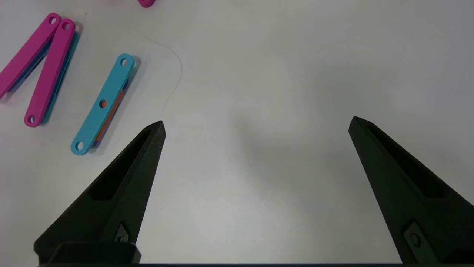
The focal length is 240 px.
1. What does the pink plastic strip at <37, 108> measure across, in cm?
2.1
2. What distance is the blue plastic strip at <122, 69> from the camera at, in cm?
25.5
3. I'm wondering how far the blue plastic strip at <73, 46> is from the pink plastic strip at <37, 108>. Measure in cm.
8.2
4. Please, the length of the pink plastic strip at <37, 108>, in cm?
12.8
